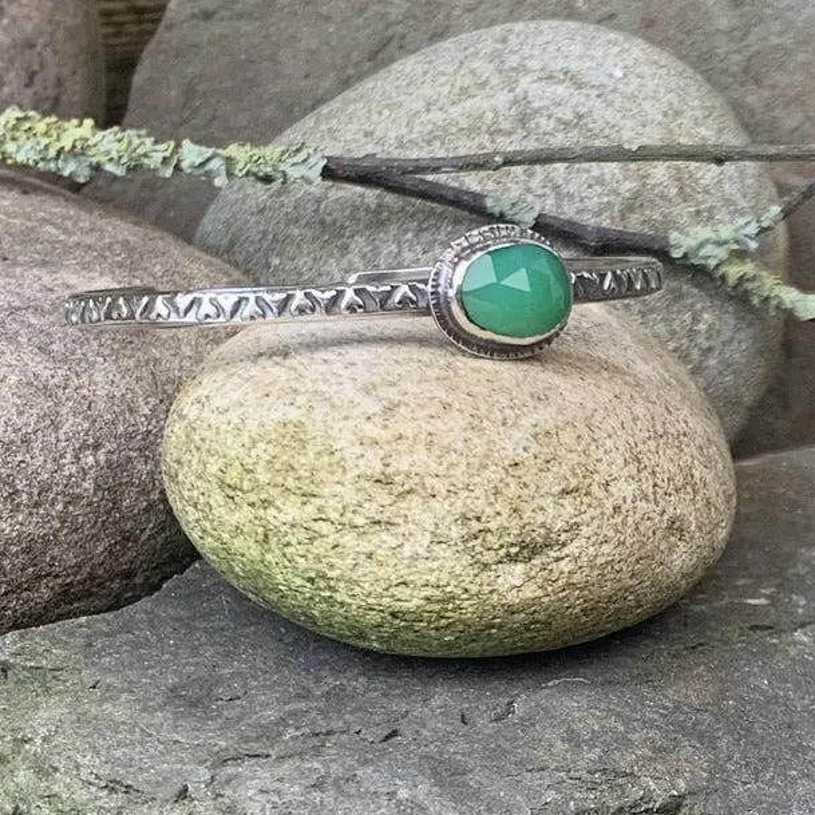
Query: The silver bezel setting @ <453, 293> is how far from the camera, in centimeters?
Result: About 17.6 cm
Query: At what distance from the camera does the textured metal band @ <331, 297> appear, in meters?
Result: About 0.174 m
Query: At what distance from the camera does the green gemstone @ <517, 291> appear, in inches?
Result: About 7.0 in
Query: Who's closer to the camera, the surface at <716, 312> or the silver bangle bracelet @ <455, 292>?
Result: The silver bangle bracelet @ <455, 292>
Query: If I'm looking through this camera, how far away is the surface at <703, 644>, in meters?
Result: About 0.182 m
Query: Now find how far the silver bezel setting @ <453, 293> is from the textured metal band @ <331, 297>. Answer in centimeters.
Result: About 1.3 cm
